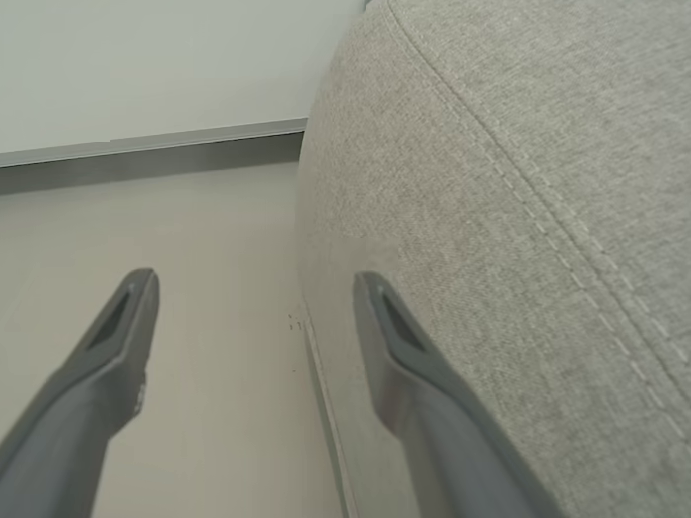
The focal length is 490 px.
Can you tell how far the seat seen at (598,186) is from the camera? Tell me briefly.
Close to 15.2 cm.
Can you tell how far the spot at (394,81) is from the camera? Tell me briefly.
Close to 22.2 cm.
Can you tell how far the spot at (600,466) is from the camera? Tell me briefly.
Close to 12.4 cm.
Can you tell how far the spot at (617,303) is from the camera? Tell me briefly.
Close to 13.4 cm.
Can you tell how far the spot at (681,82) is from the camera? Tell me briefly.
Close to 16.5 cm.
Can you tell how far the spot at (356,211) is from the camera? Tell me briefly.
Close to 22.5 cm.
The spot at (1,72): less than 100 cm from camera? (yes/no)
Yes
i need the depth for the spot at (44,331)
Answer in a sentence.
It's 46.3 cm away.
